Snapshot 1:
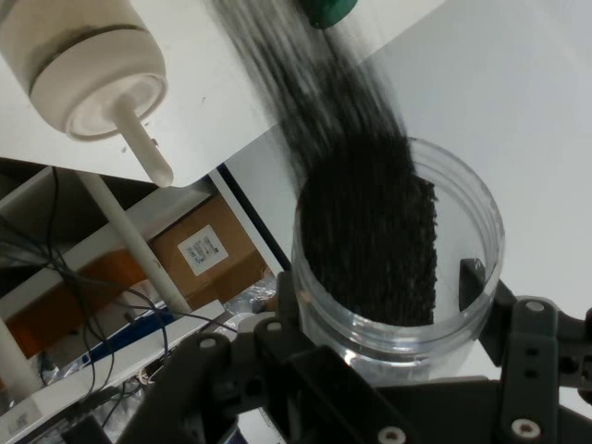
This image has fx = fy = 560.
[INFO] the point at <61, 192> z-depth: 1.38 metres.
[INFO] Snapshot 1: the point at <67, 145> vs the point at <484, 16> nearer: The point at <67, 145>.
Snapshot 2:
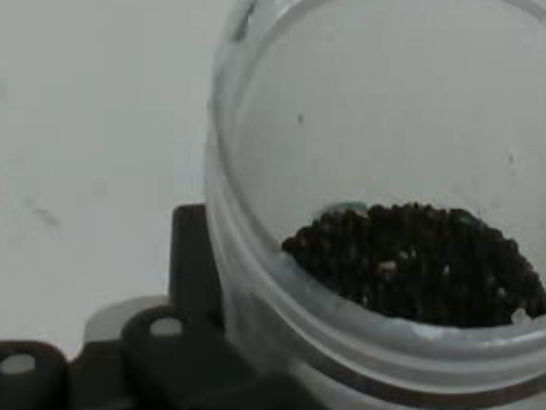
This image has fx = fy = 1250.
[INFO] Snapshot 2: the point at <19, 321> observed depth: 0.62 metres.
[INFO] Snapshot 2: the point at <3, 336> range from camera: 0.61 metres.
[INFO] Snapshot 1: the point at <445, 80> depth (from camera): 0.96 metres.
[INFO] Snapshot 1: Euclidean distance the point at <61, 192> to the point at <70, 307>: 0.28 metres.
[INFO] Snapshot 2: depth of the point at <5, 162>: 0.67 metres.
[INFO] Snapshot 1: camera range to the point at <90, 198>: 1.46 metres.
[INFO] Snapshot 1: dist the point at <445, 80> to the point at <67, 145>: 0.66 metres.
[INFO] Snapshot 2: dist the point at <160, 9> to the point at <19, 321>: 0.22 metres.
